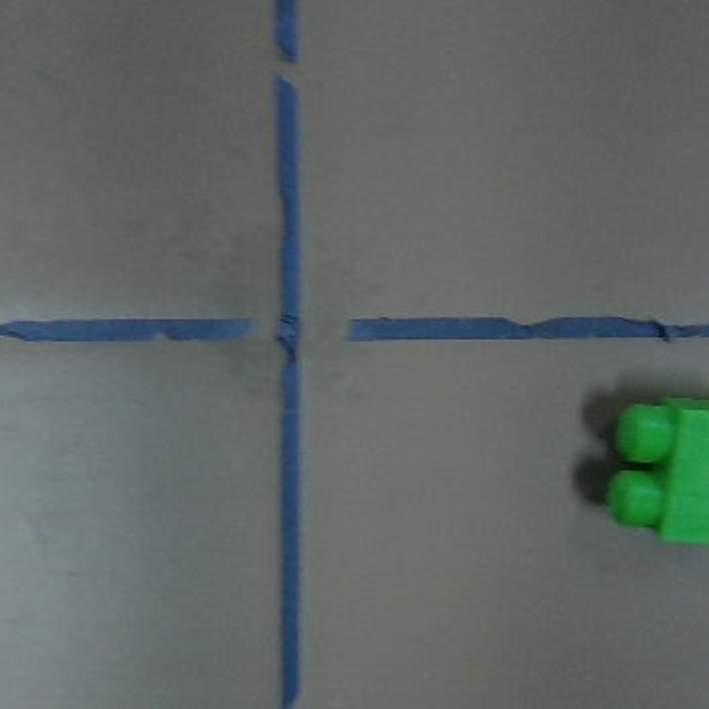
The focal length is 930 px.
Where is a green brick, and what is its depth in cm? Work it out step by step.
Position in the image: (699, 447)
Edge pixels: (675, 539), (695, 401)
Apparent size = √((695 − 675)² + (539 − 401)²) = 139 px
Real size ≈ 6.4 cm
Depth = focal length × real size / apparent size = 930 × 6.4 / 139 = 42.8 cm
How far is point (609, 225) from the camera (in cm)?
42.9
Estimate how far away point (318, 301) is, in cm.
43.9
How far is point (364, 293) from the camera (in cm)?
43.8
